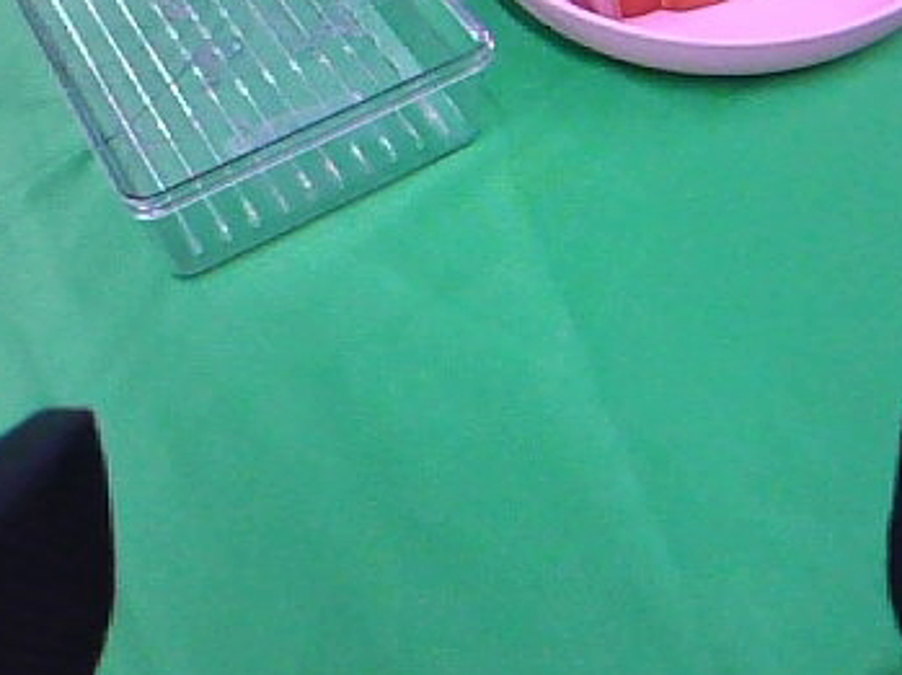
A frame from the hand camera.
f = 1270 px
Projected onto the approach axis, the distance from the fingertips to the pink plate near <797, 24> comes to 15.0 inches.
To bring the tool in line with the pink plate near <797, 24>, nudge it right.
